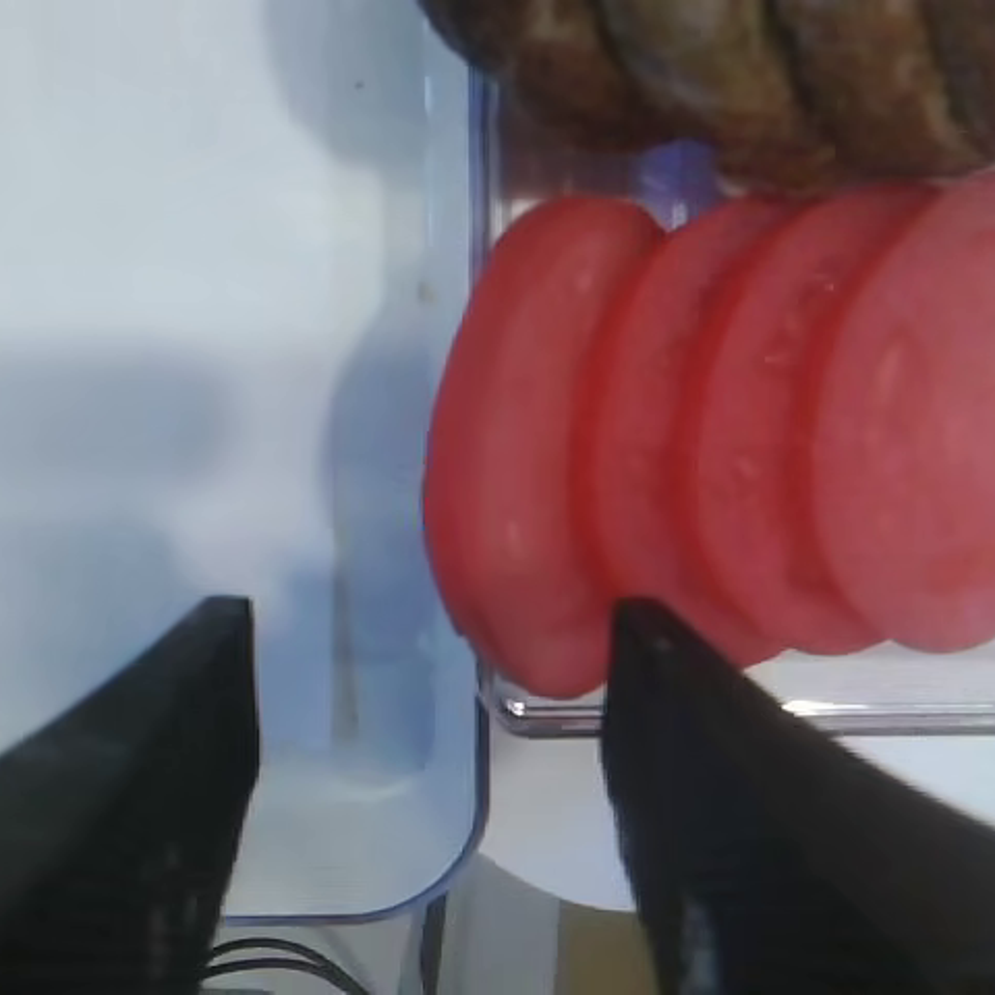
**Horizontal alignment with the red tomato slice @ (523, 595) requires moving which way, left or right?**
Going by the photo, right.

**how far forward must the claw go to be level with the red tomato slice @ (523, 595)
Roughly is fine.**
1 inch or so.

